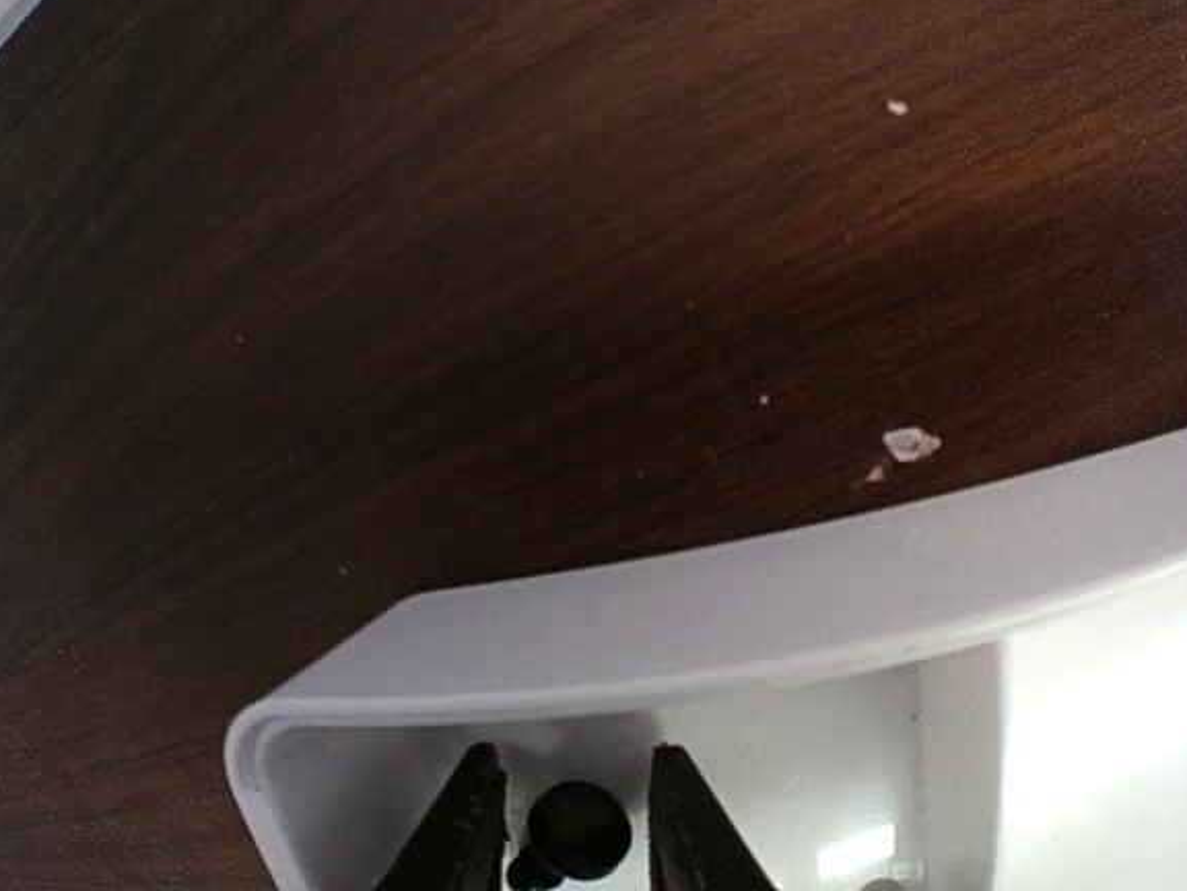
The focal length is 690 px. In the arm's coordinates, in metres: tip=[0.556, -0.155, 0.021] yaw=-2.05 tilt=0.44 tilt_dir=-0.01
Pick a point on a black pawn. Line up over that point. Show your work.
Black pawn: pixel (578, 819)
Going straight down, the gripper lands at: (578, 774)
Gap right in the image ≈ 0.001 m
Gap up in the image ≈ -0.005 m
Image right, in the arm's axes = (cos(yaw), sin(yaw)) = (cos(-2.05), sin(-2.05)) = (-0.461, -0.887)
Image up, in the arm's axes = (-sin(yaw), cos(yaw)) = (0.887, -0.461)
Move = gap right · image right + gap up · image up = 0.001 · (-0.461, -0.887) + (-0.005) · (0.887, -0.461) = (-0.005, 0.001) m
New position = tip + move = (0.556, -0.155) + (-0.005, 0.001) = (0.551, -0.154) m
Length of the move = √((-0.005)² + 0.001²) = 0.005 m
Already lined up (within 0.02 m)? 0.005 < 0.02, so yes
